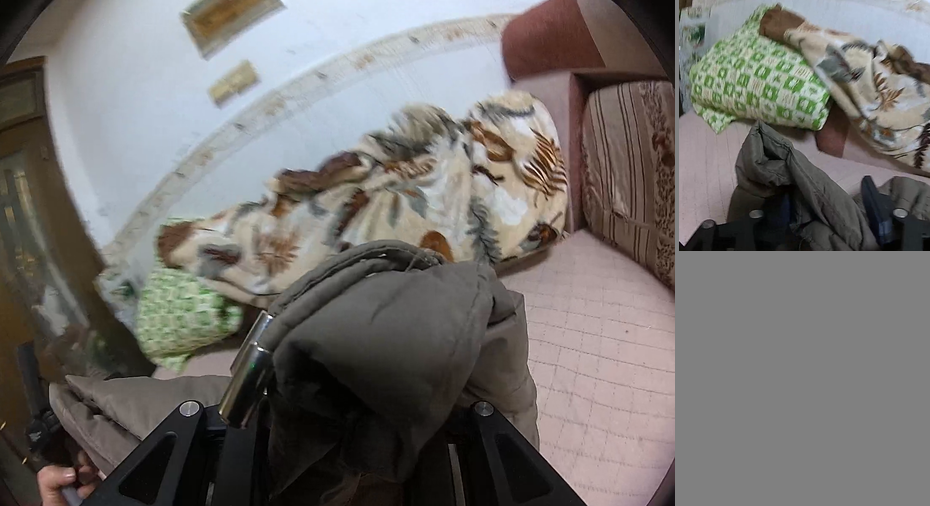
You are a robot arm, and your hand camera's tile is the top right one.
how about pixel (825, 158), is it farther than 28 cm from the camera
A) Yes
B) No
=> A) Yes
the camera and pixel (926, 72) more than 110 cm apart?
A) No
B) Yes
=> A) No
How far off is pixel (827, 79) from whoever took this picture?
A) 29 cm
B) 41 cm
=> B) 41 cm
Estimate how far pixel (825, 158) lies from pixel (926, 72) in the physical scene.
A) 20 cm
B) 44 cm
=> B) 44 cm
